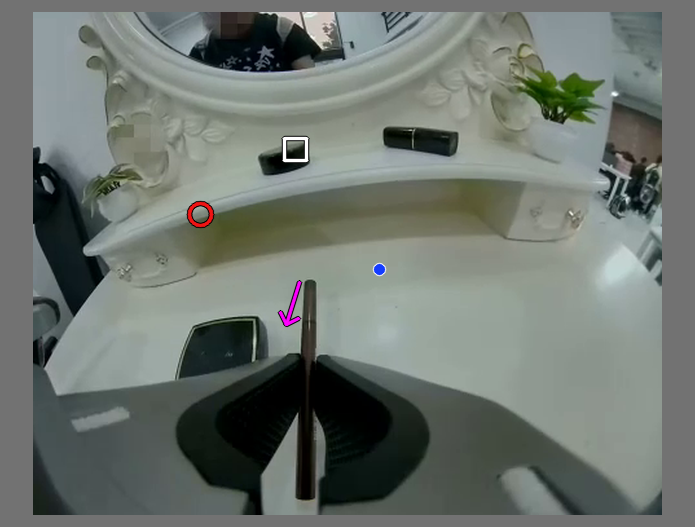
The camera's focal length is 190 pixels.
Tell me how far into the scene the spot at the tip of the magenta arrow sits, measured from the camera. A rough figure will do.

150 mm.

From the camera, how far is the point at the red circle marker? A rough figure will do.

138 mm.

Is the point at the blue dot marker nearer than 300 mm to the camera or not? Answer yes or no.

Yes.

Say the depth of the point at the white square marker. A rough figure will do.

156 mm.

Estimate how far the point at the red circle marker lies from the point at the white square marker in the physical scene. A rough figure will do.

103 mm.

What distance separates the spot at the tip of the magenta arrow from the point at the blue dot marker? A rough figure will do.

99 mm.

